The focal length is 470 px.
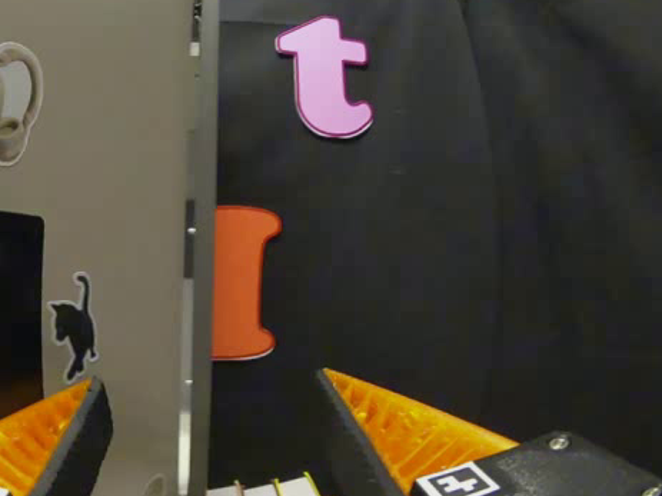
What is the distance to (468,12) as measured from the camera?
88.1 centimetres

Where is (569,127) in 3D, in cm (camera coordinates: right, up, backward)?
(44.2, 20.6, -71.5)

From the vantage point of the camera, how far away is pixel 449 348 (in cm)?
79.9

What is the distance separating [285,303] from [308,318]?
0.156ft

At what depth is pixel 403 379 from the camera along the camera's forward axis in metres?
0.782

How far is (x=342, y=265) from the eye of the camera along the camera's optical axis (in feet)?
2.530

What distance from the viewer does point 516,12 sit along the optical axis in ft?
2.567

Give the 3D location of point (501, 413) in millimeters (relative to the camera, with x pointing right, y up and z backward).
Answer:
(347, -368, -791)

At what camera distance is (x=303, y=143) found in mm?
770

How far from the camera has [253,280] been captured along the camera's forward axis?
2.425 feet

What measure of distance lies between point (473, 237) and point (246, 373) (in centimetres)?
47.5

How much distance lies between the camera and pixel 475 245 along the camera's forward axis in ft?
2.684

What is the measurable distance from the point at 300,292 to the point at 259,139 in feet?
0.994

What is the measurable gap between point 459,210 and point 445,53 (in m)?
0.361

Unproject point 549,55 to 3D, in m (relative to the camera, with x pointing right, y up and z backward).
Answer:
(0.444, 0.369, -0.728)

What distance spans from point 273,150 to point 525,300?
0.557 meters

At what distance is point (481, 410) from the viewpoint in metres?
0.809

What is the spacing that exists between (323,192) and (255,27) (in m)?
0.384
